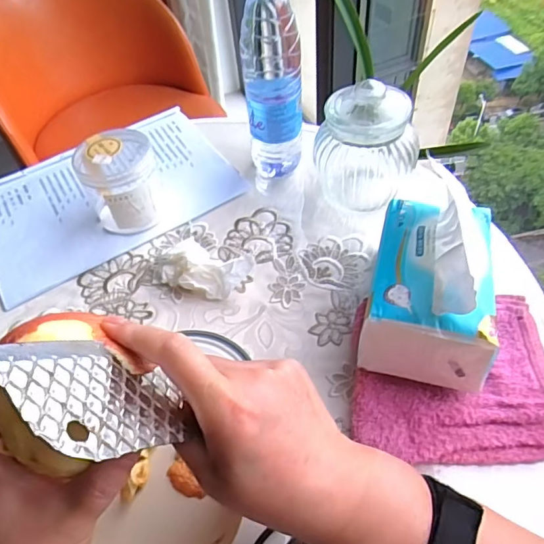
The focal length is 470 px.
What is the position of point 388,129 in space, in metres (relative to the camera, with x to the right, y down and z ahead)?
(0.110, -0.135, 0.442)

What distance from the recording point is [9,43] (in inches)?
38.82

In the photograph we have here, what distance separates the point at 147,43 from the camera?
109.3cm

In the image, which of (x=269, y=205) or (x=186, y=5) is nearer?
(x=269, y=205)

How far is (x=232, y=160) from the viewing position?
1.945 feet

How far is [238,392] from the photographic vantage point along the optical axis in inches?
8.99

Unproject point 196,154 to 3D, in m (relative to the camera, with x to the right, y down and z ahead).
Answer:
(-0.097, -0.151, 0.603)

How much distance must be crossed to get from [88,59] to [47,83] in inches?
4.25

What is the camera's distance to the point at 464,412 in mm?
357

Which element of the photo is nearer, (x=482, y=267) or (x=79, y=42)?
(x=482, y=267)

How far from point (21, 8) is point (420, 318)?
108.6 cm

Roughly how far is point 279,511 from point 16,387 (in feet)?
0.43

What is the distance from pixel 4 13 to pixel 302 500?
3.749ft

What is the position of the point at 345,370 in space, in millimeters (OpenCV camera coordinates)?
(63, 86, 404)

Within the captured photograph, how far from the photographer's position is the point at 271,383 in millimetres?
241

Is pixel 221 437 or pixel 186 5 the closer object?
pixel 221 437

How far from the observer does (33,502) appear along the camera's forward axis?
235 mm

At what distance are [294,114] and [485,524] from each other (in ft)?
1.33

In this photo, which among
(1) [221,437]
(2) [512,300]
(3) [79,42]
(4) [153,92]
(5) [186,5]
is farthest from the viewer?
(5) [186,5]

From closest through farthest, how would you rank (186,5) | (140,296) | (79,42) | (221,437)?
(221,437) < (140,296) < (79,42) < (186,5)

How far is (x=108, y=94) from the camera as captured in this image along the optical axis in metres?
1.15

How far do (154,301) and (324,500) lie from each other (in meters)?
0.29

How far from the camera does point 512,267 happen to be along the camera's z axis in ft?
1.45
